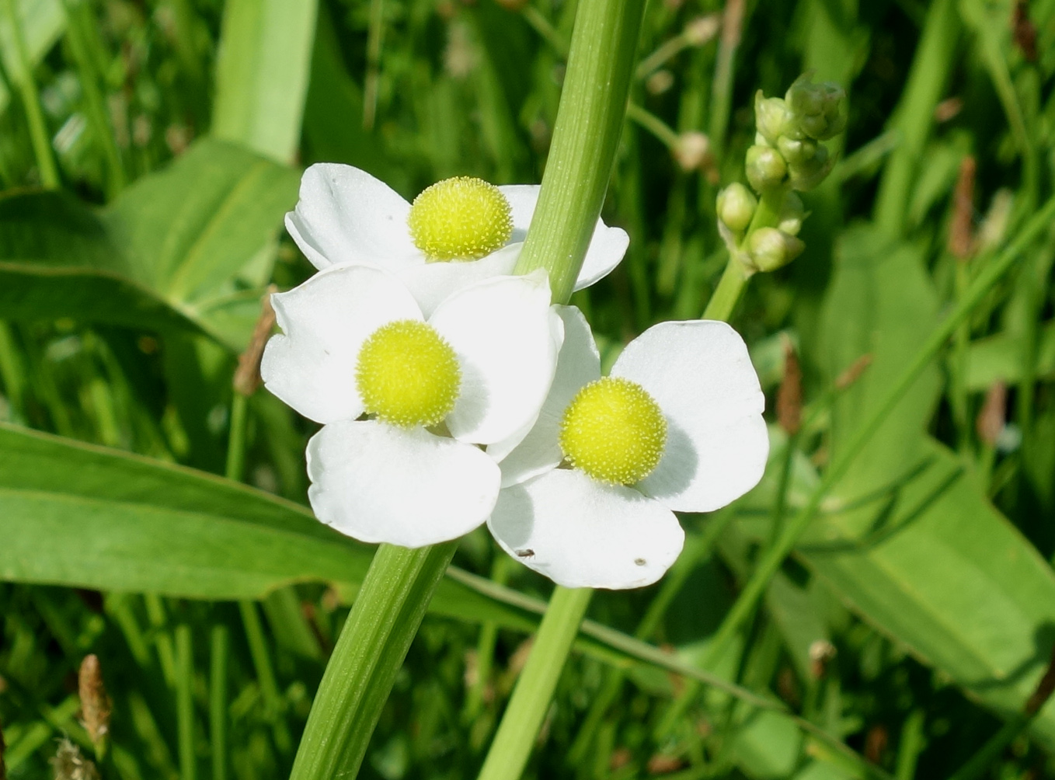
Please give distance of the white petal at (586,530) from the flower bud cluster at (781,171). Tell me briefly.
Best guess: 45mm.

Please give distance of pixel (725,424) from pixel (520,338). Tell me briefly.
Best guess: 26mm.

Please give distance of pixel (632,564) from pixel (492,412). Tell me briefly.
Best guess: 20mm.

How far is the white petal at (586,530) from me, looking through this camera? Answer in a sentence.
It's 150mm away.

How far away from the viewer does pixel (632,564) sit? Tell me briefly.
Around 149mm.

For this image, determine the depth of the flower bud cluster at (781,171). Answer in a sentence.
That's 163mm.

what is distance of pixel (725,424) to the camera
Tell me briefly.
159mm from the camera.

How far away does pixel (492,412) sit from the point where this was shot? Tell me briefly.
146mm from the camera.

